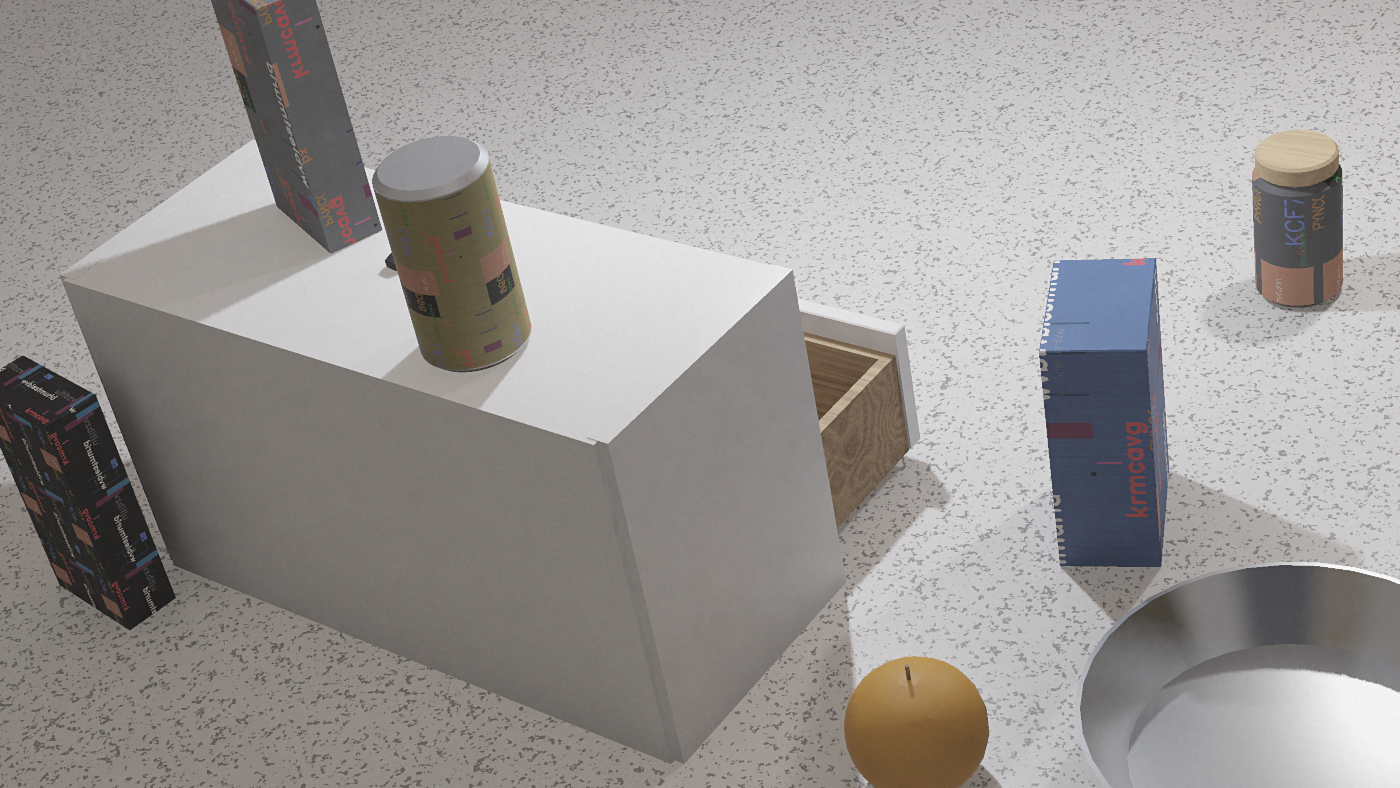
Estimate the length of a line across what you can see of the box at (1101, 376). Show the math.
Physical size: about 19.4 cm
Edges: (1094, 259), (1113, 566)
Size in pixels = sqrt((1113 - 1094)^2 + (566 - 259)^2) = 308 px
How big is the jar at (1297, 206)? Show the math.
Physical size: about 12.6 cm
Edges: (1297, 130), (1297, 307)
Size in pixels = 307 - 130 = 177 px
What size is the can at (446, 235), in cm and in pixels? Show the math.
Physical size: about 13.4 cm
Edges: (422, 139), (481, 369)
Size in pixels = sqrt((481 - 422)^2 + (369 - 139)^2) = 237 px
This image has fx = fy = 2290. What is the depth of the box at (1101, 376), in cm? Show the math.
Depth = focal length * physical size / size in pixels = 2290 * 19.4 / 308 = 144.2 cm
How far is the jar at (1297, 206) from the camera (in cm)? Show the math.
Depth = focal length * physical size / size in pixels = 2290 * 12.6 / 177 = 163.0 cm
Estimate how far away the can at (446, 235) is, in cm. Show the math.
Depth = focal length * physical size / size in pixels = 2290 * 13.4 / 237 = 129.5 cm
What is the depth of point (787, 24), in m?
2.133
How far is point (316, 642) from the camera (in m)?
1.516
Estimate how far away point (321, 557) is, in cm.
147.9
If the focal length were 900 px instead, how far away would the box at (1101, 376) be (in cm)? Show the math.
Depth = focal length * physical size / size in pixels = 900 * 19.4 / 308 = 56.7 cm
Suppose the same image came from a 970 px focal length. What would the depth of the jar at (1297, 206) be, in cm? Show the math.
Depth = focal length * physical size / size in pixels = 970 * 12.6 / 177 = 69.1 cm
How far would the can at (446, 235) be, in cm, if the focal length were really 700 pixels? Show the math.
Depth = focal length * physical size / size in pixels = 700 * 13.4 / 237 = 39.6 cm
